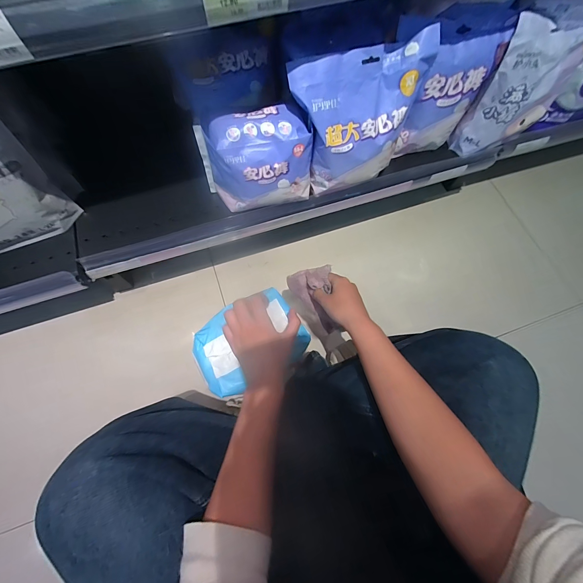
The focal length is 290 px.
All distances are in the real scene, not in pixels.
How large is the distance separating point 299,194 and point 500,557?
0.525 meters

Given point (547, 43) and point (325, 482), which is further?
point (547, 43)

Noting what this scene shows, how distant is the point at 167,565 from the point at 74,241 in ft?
1.681

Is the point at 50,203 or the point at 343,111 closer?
the point at 343,111

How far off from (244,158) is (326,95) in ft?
0.492

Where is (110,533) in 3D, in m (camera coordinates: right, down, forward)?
(-0.172, 0.230, 0.280)

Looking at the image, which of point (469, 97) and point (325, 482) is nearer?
point (325, 482)

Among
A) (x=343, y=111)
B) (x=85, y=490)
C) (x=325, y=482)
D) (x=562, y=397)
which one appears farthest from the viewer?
(x=562, y=397)

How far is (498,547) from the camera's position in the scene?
24.0 centimetres

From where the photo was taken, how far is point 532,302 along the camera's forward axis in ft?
2.837

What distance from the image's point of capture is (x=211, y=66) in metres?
0.516

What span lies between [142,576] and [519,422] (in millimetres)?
422

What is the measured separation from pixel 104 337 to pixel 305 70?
0.641 m

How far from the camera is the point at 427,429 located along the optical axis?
317mm

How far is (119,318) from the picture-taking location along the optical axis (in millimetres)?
670

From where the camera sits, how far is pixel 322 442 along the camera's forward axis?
387 millimetres

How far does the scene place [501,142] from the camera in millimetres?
653

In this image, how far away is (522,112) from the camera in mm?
569

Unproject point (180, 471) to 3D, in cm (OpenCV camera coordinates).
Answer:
(-12.3, 19.9, 32.4)

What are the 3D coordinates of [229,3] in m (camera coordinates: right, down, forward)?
(-0.063, -0.294, 0.300)

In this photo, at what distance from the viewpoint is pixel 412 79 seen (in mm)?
451

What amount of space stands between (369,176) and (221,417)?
0.505 meters

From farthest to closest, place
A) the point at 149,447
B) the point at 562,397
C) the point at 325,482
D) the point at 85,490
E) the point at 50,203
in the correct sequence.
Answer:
the point at 562,397 → the point at 50,203 → the point at 325,482 → the point at 149,447 → the point at 85,490
